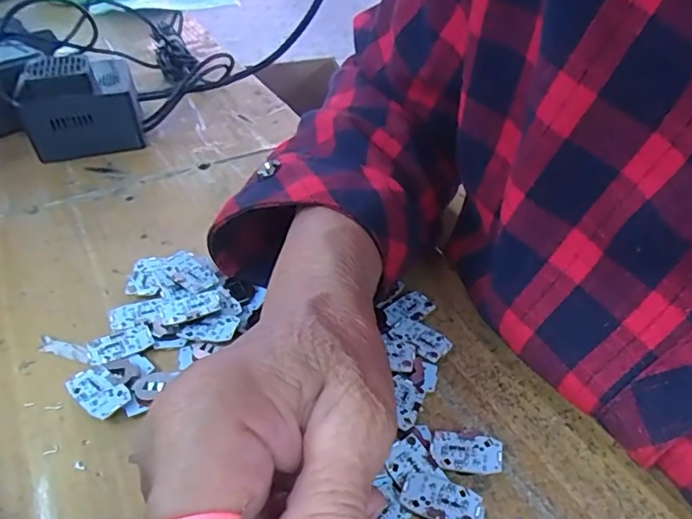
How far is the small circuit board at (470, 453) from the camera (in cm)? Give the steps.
Opposite edges: (429, 448), (503, 459)
True span ~ 3.2 cm
Span in the image = sqrt((503 - 429)**2 + (459 - 448)**2) = 75 px
Focal length ~ 540 px
Depth = focal length * true span / span in the image = 540 * 3.2 / 75 = 23.0 cm
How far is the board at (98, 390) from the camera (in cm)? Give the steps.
Opposite edges: (78, 372), (119, 412)
True span ~ 2.6 cm
Span in the image = sqrt((119 - 78)**2 + (412 - 372)**2) = 57 px
Depth = focal length * true span / span in the image = 540 * 2.6 / 57 = 24.6 cm
